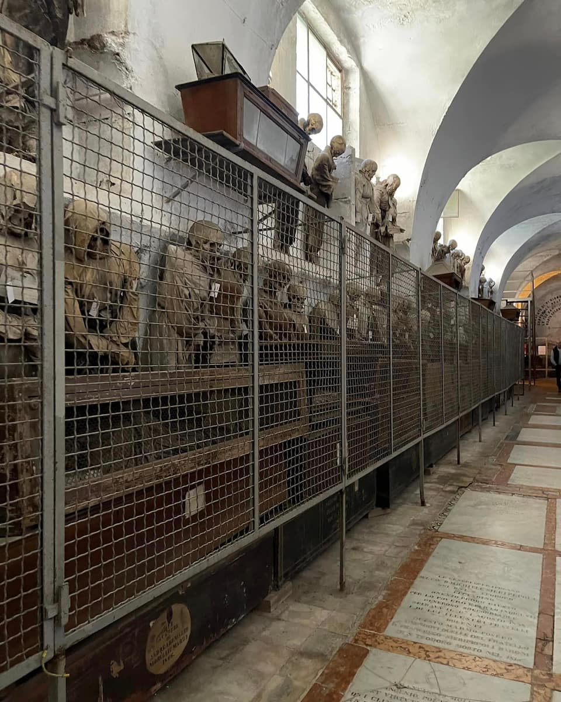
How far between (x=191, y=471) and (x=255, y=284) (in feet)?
2.72

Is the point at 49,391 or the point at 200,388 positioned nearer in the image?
the point at 49,391

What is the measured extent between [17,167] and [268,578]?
97.9 inches

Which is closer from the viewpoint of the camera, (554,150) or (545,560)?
(545,560)

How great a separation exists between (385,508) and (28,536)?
3962 mm

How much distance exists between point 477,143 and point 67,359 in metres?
10.7

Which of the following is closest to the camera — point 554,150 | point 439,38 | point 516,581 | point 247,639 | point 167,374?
point 167,374

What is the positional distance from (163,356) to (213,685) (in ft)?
4.70

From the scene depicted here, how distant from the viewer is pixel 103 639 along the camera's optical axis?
1.92m

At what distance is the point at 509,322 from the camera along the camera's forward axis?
13.9 meters

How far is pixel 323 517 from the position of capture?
3.77 metres

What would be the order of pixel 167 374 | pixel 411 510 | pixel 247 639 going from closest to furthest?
pixel 167 374, pixel 247 639, pixel 411 510

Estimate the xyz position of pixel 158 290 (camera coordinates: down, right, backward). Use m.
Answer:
(-0.23, -0.46, -2.06)

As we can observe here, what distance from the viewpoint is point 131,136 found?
5.11 ft

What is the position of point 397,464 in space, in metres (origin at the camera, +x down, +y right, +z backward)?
(1.08, 1.12, -5.22)

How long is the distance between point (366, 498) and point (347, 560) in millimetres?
999

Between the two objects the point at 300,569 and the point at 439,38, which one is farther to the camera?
the point at 439,38

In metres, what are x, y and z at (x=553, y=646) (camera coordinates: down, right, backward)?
(1.41, 1.30, -2.60)

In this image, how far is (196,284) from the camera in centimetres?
206

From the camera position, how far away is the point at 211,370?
85.3 inches

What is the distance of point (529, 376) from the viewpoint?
21703 millimetres

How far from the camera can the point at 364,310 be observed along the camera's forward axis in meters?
3.81

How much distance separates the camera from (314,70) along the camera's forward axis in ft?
26.2
